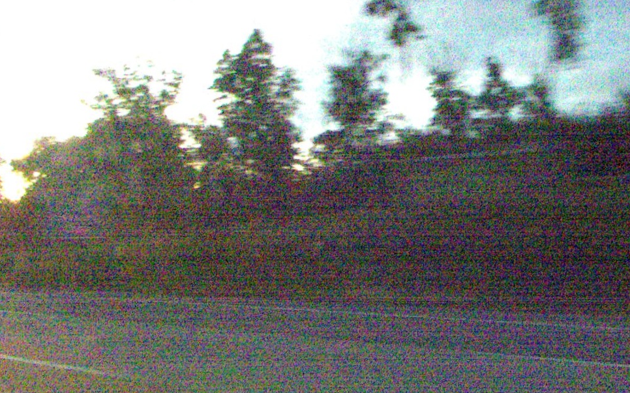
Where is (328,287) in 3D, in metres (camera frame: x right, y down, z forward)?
(0.51, 3.05, 22.42)

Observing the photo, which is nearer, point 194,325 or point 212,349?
point 212,349

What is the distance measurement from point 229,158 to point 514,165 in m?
55.8

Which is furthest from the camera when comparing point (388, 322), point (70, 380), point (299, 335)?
point (388, 322)

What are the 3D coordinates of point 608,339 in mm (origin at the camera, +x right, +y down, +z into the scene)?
(4859, 2274, 9931)

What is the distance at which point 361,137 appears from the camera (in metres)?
65.8

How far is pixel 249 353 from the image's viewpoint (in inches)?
361

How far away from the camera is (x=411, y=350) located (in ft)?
30.3

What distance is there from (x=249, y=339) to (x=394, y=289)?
33.7 ft

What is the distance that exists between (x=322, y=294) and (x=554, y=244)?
7450 mm

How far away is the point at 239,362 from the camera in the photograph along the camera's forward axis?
842cm

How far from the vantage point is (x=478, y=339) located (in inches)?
408

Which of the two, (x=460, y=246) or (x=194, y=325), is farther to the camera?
(x=460, y=246)

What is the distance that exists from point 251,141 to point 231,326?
2708 inches

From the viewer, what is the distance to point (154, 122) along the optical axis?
82.2 m

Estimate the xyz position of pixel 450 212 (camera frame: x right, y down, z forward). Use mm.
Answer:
(5074, 544, 23417)

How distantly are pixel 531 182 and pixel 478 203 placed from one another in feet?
7.13

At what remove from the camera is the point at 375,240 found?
23530mm

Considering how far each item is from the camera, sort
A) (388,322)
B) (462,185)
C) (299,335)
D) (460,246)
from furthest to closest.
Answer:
(462,185), (460,246), (388,322), (299,335)

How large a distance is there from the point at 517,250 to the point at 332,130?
60.3 meters

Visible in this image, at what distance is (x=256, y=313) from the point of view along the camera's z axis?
49.6ft

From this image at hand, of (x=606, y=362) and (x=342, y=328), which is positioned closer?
(x=606, y=362)

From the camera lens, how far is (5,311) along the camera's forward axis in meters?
16.3
